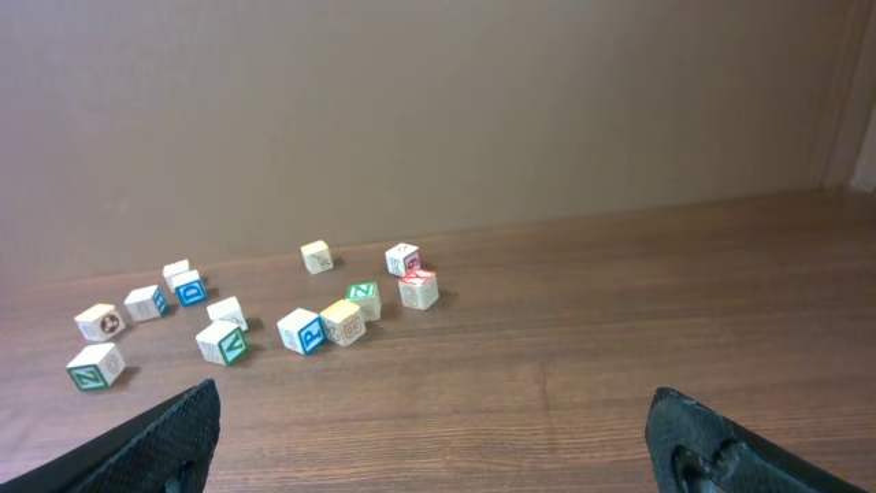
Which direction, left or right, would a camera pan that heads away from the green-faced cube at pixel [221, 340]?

right

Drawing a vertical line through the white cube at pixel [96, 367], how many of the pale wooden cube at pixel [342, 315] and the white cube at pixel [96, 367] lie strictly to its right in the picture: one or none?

one

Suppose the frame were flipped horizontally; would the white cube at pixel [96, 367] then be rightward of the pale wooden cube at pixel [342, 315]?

yes

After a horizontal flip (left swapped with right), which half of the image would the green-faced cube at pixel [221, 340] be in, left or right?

right

